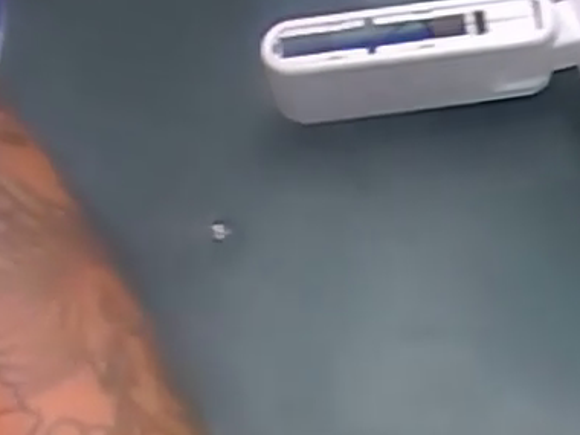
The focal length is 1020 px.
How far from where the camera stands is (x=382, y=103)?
370 millimetres

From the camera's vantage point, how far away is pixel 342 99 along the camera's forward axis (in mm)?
368

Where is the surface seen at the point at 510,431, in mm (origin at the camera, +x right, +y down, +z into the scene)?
(76, 74, 345)

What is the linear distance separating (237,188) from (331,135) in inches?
1.60

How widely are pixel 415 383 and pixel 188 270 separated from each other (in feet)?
0.296

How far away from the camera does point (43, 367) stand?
27.5 centimetres

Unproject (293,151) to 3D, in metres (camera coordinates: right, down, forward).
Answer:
(0.002, -0.024, 0.374)

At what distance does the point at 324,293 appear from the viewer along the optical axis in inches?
14.40

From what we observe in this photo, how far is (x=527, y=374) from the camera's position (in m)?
0.347

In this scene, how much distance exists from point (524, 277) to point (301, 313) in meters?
0.080

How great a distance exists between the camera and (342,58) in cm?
35.1

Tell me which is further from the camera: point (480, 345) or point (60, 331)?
point (480, 345)

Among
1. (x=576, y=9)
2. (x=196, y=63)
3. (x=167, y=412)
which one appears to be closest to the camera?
(x=167, y=412)

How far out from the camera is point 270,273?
1.207 ft

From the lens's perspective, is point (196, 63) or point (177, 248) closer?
point (177, 248)

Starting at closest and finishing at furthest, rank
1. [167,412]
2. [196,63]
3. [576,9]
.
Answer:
[167,412] < [576,9] < [196,63]

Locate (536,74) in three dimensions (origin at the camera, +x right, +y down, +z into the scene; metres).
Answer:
(0.089, -0.052, 0.363)

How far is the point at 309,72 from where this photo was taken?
0.354m

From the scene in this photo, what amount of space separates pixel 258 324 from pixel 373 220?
2.16 inches

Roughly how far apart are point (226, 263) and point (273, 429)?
0.061 m

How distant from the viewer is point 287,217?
36.8 cm

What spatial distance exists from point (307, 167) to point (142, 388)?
0.120 metres

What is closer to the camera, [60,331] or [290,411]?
[60,331]
